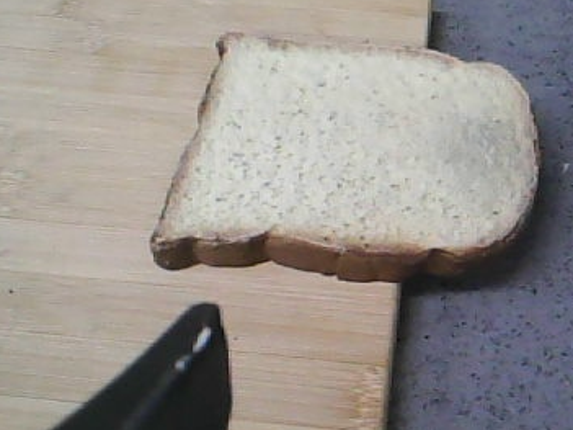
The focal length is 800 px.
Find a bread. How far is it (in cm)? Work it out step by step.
Location: (353, 161)
Edge pixels: (186, 150), (536, 178)
Apparent size = √((536 - 186)² + (178 - 150)²) = 351 px
Actual size ≈ 13.5 cm
Distance = focal length × actual size / apparent size = 800 × 13.5 / 351 = 30.8 cm
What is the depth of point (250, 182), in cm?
30.2
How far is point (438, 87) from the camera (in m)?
0.33
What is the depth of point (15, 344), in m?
0.28
